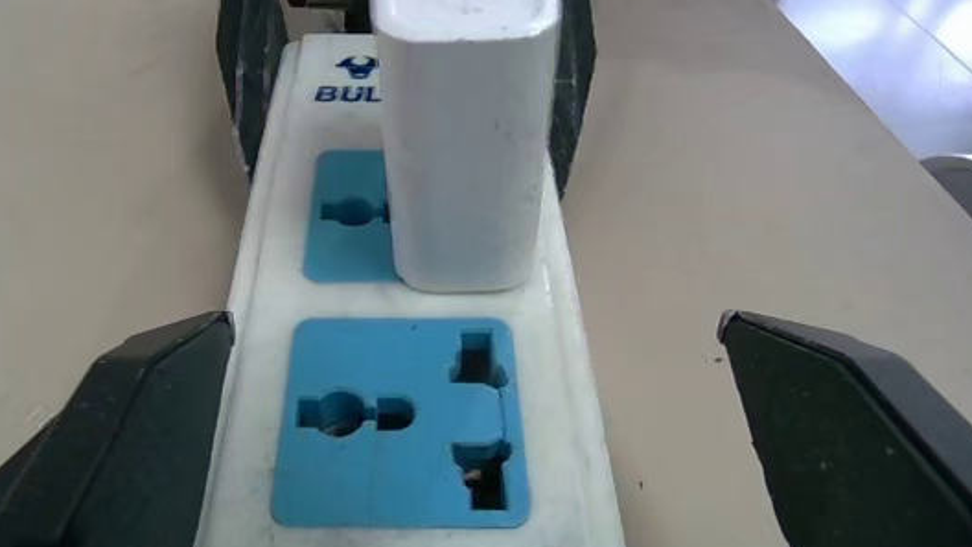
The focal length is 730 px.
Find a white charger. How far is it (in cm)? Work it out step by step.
Pixel: (464, 80)
Edges: (381, 95), (553, 95)
Span in pixels = 553 - 381 = 172 px
True span ≈ 2.2 cm
Depth = focal length * true span / span in pixels = 730 * 2.2 / 172 = 9.3 cm
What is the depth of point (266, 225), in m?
0.129
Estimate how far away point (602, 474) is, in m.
0.099
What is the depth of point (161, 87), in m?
0.220
